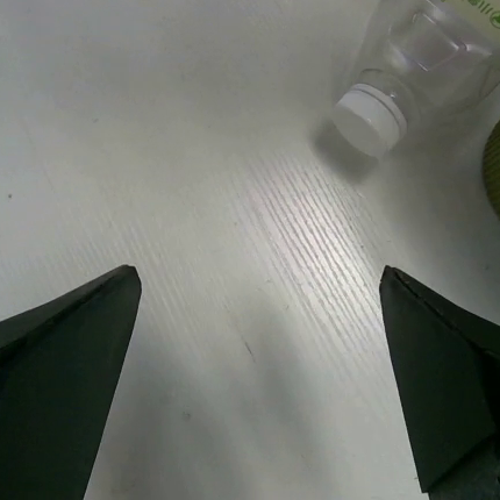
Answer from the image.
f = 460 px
Which side border of the image, right or left, has less space between it and the white cap located at (x=366, y=116)? -> right
Imagine arms parked at each side of the frame. Which arm, right or left, would need to stretch more to reach the white cap located at (x=366, y=116)? -> left
